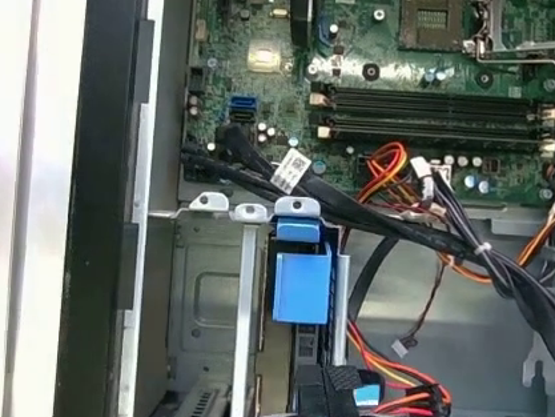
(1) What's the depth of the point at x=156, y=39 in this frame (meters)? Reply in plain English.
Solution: The camera sees the point at x=156, y=39 at a depth of 0.196m.
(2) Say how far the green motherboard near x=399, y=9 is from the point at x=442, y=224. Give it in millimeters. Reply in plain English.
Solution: The green motherboard near x=399, y=9 and the point at x=442, y=224 are 147mm apart.
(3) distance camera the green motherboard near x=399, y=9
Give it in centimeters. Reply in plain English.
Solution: The camera sees the green motherboard near x=399, y=9 at a depth of 34.3cm.
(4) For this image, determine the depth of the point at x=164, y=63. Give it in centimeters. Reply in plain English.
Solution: In this image, the depth of the point at x=164, y=63 is roughly 29.1cm.
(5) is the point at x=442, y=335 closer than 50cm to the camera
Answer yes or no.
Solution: Yes.
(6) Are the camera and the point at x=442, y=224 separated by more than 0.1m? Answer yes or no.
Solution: Yes.
